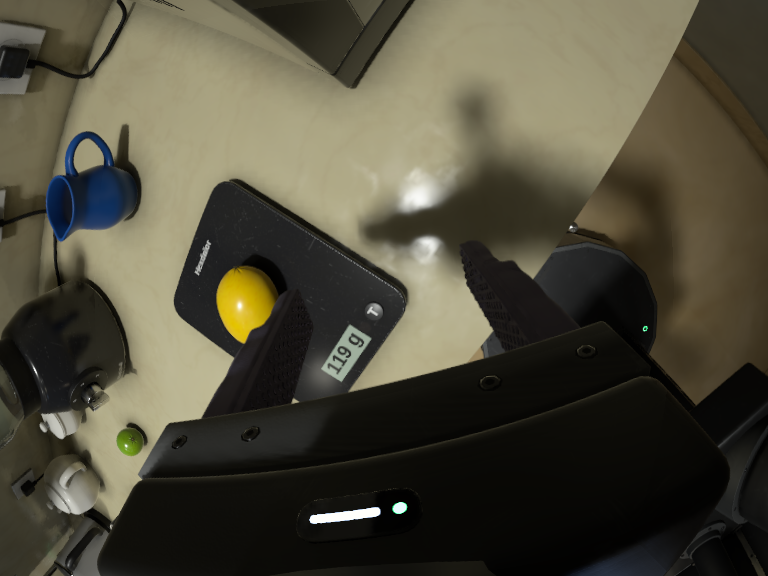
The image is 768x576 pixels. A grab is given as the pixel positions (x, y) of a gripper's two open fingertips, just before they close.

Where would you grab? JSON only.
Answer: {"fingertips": [[121, 422], [148, 453]]}

